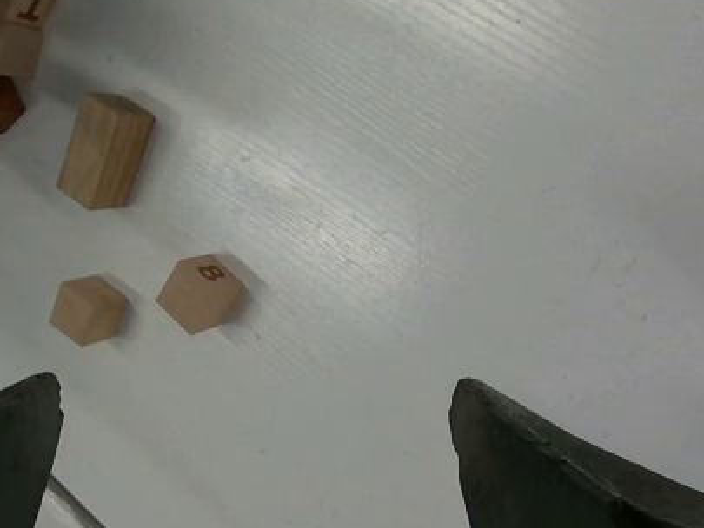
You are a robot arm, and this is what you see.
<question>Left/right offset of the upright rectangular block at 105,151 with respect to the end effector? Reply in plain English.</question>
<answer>9.1 centimetres to the left or so.</answer>
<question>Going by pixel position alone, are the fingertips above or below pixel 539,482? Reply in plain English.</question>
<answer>In the photo, the fingertips are above pixel 539,482.</answer>
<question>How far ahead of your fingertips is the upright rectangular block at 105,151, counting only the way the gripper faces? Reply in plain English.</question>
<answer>Roughly 22.1 centimetres.</answer>
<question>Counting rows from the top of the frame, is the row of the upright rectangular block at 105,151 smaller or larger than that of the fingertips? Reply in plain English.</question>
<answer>The row number is smaller for the upright rectangular block at 105,151.</answer>
